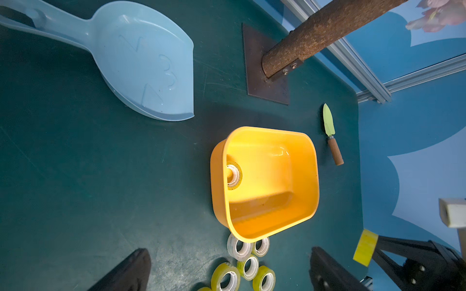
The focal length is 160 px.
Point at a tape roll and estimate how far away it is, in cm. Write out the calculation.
Pixel: (225, 268)
Endpoints: (212, 276), (240, 276)
Apparent size = 240 - 212 = 28 px
Physical size ~ 4.8 cm
Distance from the camera = focal length * physical size / apparent size = 160 * 4.8 / 28 = 27.4 cm
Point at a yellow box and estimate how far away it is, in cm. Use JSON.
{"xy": [272, 199], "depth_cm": 35.5}
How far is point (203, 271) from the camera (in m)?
0.26
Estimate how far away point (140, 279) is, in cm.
8.3
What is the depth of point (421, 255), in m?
0.21
